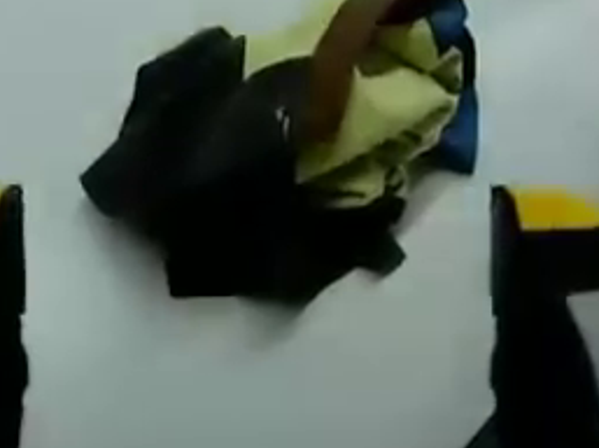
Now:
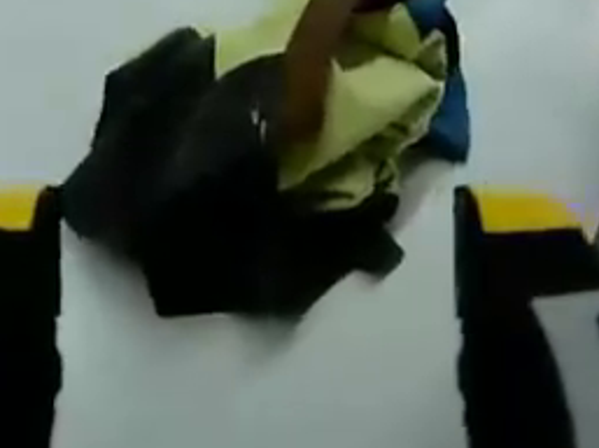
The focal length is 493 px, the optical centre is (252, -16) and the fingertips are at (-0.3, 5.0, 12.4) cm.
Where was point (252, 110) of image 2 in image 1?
[278, 108]
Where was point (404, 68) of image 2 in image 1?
[421, 81]
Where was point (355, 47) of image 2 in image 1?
[377, 57]
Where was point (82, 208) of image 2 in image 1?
[105, 191]
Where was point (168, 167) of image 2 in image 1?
[194, 157]
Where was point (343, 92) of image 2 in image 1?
[363, 98]
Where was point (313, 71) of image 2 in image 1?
[336, 76]
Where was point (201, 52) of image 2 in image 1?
[232, 50]
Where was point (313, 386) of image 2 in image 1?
[311, 373]
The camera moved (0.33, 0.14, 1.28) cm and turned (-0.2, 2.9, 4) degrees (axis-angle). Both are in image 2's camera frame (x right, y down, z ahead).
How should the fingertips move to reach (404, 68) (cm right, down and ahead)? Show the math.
Same point in image 1: (421, 81)
Lens distortion: small
Corrected for the turn = (421, 81) rotated by (0.2, -2.9, -4) degrees = (400, 67)
Shift in x = 400 − 404 = -4 px, too small to triangulate
Estimated depth ≈ 22.5 cm
Right of the camera ≈ 7.2 cm
Down from the camera ≈ 4.0 cm
From the fingertips = (right, down, depth) − fingertips = (7.2, 4.0, 22.5) − (-0.3, 5.0, 12.4) = (7.5, -1.0, 10.1) cm
Between the fingers? no
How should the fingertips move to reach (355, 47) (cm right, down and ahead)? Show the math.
Same point in image 1: (377, 57)
Lens distortion: small
Corrected for the turn = (377, 57) rotated by (0.2, -2.9, -4) degrees = (355, 46)
Shift in y = 46 − 47 = -1 px, too small to triangulate
Estimated depth ≈ 22.5 cm
Right of the camera = (x − centre x) × depth ÷ focal length = (355 − 252) × 22.5 ÷ 493 = 4.7 cm
Down from the camera = (y − centre y) × depth ÷ focal length = (47 − (-16)) × 22.5 ÷ 493 = 2.9 cm
From the fingertips = (right, down, depth) − fingertips = (4.7, 2.9, 22.5) − (-0.3, 5.0, 12.4) = (5.0, -2.1, 10.1) cm
Between the fingers? no
